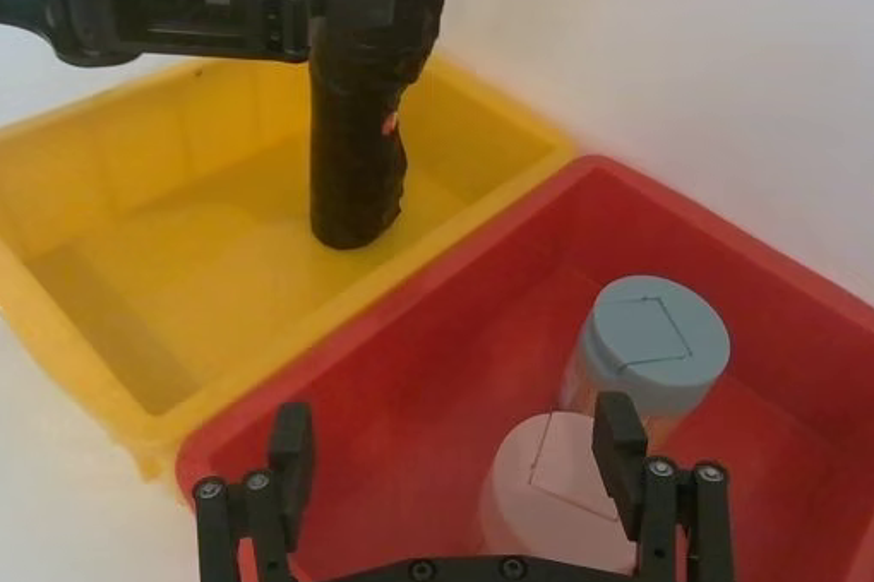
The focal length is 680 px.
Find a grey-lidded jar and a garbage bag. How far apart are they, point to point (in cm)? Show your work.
Grey-lidded jar: at (658, 341), depth ~ 23.4 cm
Garbage bag: at (360, 95), depth ~ 28.1 cm
Offset across the image ~ 14.6 cm
Depth offset = 28.1 - 23.4 = 4.7 cm
Total distance = sqrt(offset across the image**2 + depth offset**2) = sqrt(14.6**2 + 4.7**2) = 15.3 cm
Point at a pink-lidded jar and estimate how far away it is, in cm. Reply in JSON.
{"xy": [549, 481], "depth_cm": 19.4}
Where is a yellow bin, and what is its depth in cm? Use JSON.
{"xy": [79, 285], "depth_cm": 32.4}
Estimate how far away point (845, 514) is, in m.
0.241
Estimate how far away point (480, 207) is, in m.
0.292
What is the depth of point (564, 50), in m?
0.337
